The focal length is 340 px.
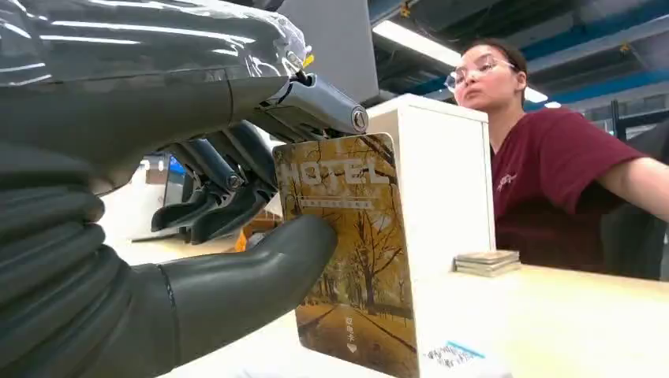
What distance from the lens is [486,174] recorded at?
56.4cm

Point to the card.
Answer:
[350, 253]

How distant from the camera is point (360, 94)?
1.829 ft
